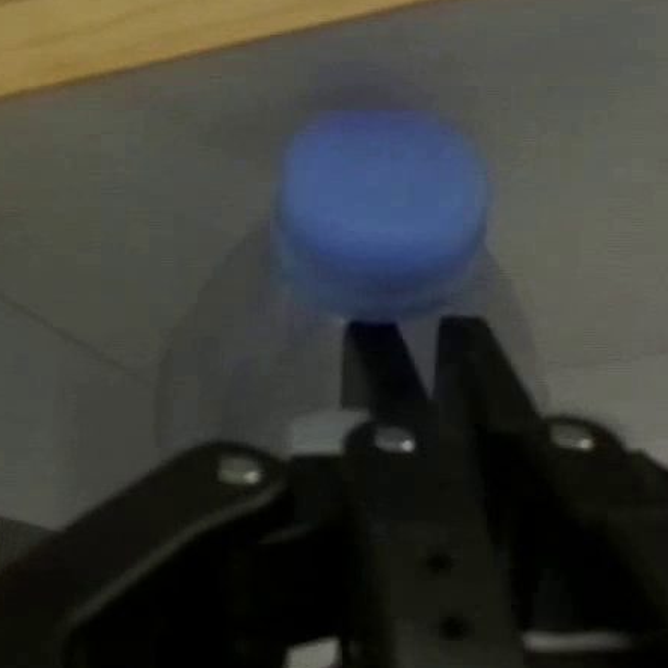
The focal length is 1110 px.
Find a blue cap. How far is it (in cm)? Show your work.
Location: (385, 180)
Endpoints: (278, 203), (486, 226)
Size in the image = sqrt((486 - 278)^2 + (226 - 203)^2) = 209 px
True size: about 3.4 cm
Distance from the camera = focal length * true size / size in the image = 1110 * 3.4 / 209 = 18.1 cm
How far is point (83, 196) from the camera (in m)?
0.20
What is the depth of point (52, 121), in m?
0.17
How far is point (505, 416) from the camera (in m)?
0.14
